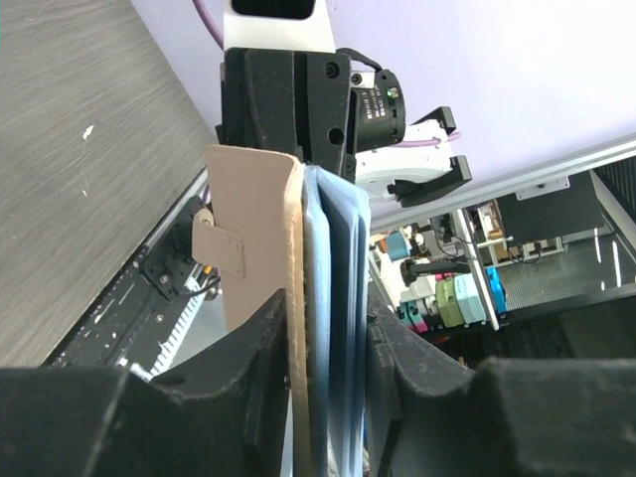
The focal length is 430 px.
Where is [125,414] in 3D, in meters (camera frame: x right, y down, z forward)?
(-0.015, 0.013, 0.033)

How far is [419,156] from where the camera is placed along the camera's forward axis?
472 mm

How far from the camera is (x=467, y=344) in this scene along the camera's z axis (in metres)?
4.999

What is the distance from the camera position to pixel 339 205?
0.101 meters

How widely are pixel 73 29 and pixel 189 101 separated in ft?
0.787

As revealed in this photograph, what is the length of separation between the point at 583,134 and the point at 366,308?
0.852 meters

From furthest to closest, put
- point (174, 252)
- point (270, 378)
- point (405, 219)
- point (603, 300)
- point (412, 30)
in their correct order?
point (603, 300), point (405, 219), point (412, 30), point (174, 252), point (270, 378)

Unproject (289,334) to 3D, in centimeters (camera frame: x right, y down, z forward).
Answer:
(-0.7, 2.3, 10.1)

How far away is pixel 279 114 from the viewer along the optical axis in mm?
201

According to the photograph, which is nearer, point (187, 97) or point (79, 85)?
point (79, 85)

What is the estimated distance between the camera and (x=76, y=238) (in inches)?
19.99

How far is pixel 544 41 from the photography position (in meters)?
0.703

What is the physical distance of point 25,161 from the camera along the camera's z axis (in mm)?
479

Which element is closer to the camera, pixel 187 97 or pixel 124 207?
pixel 124 207

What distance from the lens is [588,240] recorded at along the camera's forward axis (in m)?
4.774

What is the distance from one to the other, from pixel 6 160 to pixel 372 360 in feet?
1.699

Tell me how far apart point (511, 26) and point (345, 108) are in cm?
64.6
